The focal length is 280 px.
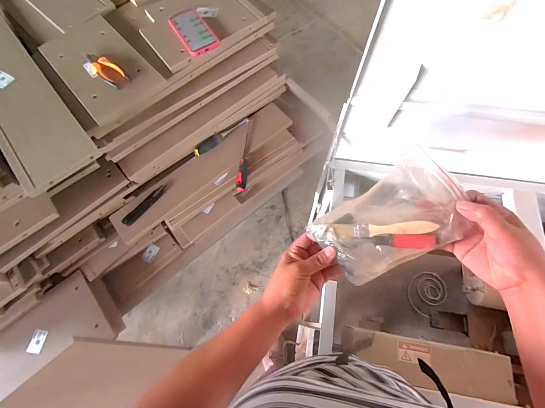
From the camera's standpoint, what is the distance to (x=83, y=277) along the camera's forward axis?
89.9 centimetres

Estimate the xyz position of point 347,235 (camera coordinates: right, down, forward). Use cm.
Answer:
(10.5, 4.4, 39.0)

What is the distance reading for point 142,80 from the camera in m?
0.701

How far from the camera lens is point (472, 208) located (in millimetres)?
336

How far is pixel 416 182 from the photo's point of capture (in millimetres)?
377

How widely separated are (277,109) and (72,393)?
1.049m

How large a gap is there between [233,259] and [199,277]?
0.190 m

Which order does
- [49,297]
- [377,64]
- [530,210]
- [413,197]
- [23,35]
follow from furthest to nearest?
[49,297] → [23,35] → [530,210] → [377,64] → [413,197]

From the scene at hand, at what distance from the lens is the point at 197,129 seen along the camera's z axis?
0.859 m

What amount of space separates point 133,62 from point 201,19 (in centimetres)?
21.6

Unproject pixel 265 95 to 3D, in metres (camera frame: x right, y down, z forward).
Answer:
(-0.025, -0.364, 0.928)

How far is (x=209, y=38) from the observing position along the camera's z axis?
70.9 centimetres

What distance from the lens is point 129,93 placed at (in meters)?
0.694

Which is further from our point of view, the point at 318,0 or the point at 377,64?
the point at 318,0

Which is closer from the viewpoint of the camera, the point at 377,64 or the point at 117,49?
the point at 377,64

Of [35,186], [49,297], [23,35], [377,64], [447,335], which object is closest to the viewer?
[377,64]

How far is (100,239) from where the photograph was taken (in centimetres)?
89.8

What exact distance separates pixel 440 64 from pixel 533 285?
0.319 meters

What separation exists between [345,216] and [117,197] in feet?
2.469

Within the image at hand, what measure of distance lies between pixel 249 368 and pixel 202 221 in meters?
0.592

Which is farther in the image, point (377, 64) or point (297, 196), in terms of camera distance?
point (297, 196)

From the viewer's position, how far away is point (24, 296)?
0.809 m

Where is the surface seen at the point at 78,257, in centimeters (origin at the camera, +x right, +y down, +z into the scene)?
(-61.8, 17.0, 88.6)
